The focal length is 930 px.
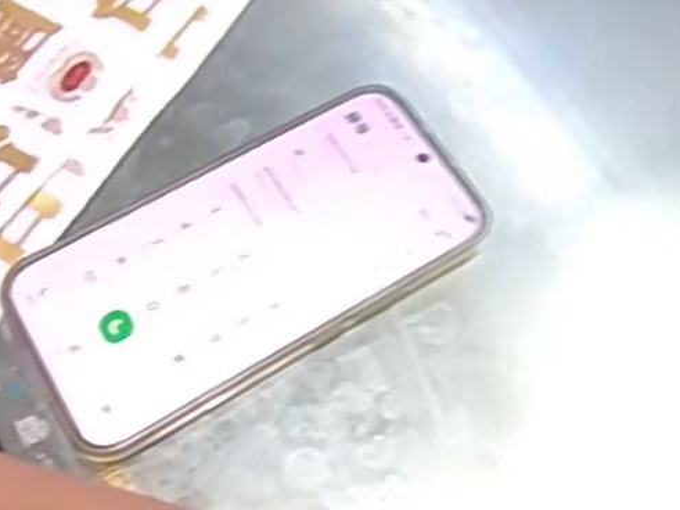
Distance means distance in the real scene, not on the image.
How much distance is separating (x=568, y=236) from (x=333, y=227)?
8.7 centimetres

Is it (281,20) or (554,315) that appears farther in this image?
(281,20)

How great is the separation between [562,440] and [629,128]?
0.418 feet

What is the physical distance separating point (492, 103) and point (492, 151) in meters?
0.022

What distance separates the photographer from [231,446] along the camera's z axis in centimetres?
30.2

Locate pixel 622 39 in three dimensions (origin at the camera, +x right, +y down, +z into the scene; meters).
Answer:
(0.114, -0.087, 0.375)

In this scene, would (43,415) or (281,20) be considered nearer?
(43,415)

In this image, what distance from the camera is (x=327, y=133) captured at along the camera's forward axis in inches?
13.38

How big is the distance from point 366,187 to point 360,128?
0.025 meters

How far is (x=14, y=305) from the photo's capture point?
1.020ft

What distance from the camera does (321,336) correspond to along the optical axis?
1.023ft

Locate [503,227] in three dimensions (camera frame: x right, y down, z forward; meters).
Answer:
(0.059, -0.010, 0.336)

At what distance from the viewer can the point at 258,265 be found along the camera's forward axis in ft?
1.038

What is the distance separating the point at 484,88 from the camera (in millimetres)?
362

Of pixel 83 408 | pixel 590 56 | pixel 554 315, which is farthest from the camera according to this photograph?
pixel 590 56

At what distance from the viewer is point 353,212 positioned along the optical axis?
32.6 centimetres

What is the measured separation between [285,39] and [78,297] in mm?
136

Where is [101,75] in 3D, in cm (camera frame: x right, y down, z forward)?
(-9.1, -6.8, 35.5)

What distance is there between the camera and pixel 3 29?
1.175 ft

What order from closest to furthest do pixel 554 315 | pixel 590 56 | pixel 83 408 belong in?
pixel 83 408, pixel 554 315, pixel 590 56

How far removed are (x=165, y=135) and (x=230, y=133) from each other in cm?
2.4

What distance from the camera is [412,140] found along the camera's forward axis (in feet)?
1.114

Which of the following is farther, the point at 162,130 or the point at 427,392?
the point at 162,130
